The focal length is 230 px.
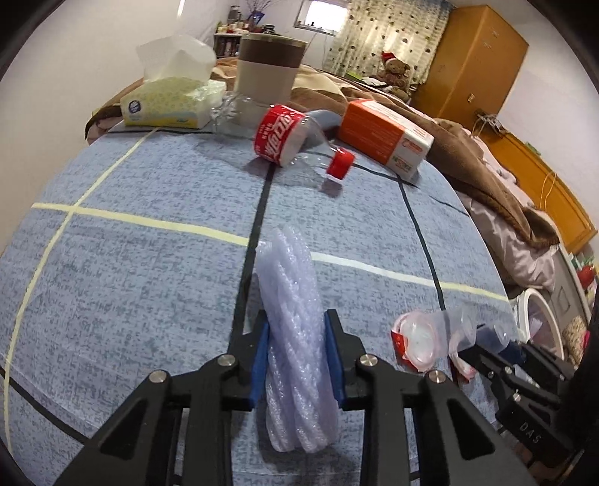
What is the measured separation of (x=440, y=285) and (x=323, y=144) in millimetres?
169

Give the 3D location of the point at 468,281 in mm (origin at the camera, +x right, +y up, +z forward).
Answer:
(182, -25, 194)

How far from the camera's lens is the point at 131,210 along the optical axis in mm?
142

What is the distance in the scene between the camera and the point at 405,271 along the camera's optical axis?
177 mm

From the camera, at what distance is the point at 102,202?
0.14 metres

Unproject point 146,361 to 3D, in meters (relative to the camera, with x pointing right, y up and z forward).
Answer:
(-0.078, -0.054, 0.092)

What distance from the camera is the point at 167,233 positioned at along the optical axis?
140mm

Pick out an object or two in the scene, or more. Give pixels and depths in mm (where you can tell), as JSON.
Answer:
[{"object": "foam net sleeve", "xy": [296, 337]}, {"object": "blue-clothed counter", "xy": [150, 262], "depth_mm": 125}]

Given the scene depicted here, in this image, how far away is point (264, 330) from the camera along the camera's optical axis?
99 millimetres

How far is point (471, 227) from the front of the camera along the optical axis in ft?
0.89

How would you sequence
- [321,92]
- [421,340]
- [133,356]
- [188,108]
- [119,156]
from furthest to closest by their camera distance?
[321,92] → [188,108] → [119,156] → [421,340] → [133,356]

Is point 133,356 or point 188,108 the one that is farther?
point 188,108

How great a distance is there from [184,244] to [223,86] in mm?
251

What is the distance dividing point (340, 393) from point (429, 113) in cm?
233.4

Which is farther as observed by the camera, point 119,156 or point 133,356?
point 119,156

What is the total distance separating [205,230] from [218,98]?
0.714 feet

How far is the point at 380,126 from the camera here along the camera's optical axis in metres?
0.26

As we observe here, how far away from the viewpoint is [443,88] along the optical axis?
1.28m
